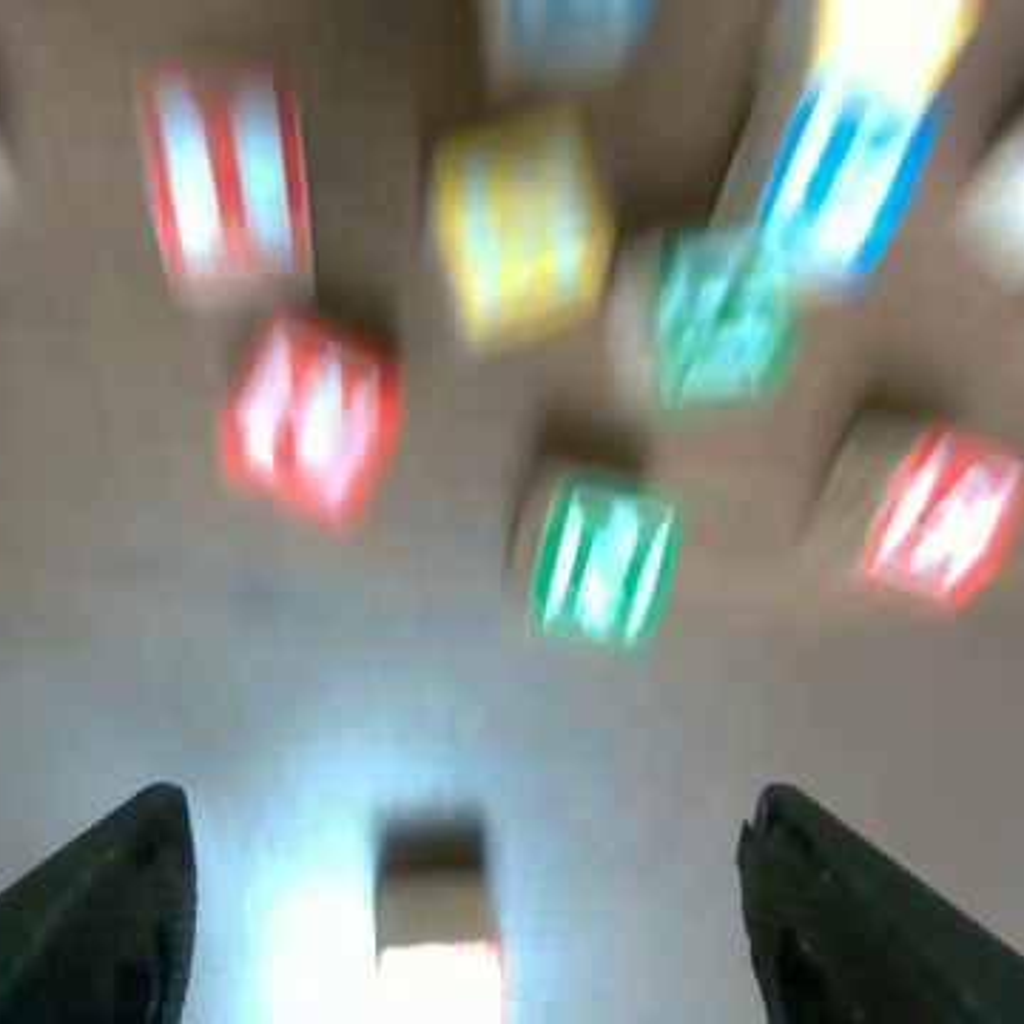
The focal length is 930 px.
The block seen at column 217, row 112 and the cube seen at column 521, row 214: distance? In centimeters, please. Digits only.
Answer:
5.9
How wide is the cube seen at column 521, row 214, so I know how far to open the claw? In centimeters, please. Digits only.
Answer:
3.4
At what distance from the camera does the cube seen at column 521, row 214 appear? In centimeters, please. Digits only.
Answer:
17.7
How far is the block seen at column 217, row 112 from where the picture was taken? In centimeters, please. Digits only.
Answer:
16.9
